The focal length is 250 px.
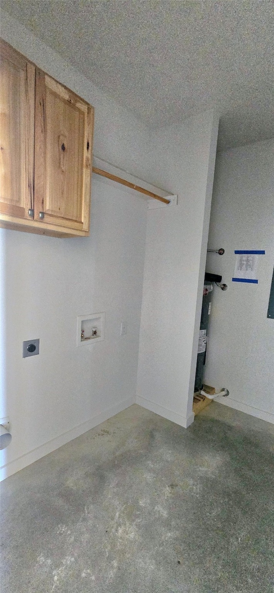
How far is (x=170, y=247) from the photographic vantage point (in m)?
2.34

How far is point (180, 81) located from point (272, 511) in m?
2.88

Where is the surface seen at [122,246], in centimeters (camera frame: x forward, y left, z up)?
(226, 13, 46)

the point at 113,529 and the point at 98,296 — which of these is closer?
the point at 113,529

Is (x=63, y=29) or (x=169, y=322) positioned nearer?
(x=63, y=29)

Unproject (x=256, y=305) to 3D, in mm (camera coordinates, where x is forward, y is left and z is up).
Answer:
(2570, -1227, -88)

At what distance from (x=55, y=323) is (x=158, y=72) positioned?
1863mm

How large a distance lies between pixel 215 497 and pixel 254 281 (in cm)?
188

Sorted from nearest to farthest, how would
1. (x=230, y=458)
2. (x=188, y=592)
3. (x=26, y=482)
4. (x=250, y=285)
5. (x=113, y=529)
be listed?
(x=188, y=592), (x=113, y=529), (x=26, y=482), (x=230, y=458), (x=250, y=285)

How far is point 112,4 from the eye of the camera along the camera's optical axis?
4.17ft

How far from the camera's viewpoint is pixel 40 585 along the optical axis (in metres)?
1.09

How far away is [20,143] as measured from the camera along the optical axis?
118 centimetres

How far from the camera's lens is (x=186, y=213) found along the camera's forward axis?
2197 millimetres

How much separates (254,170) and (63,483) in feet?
10.3

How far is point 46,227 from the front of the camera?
131cm

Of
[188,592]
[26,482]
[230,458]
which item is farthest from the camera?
[230,458]

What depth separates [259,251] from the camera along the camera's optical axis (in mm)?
2535

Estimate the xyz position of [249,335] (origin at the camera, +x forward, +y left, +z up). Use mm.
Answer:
(2625, -1181, -409)

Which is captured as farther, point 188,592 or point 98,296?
point 98,296

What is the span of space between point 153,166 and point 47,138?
55.0 inches

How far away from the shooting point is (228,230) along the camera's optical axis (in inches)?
108

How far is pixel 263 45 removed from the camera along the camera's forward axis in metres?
1.44

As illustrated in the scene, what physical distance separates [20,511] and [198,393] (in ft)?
6.38
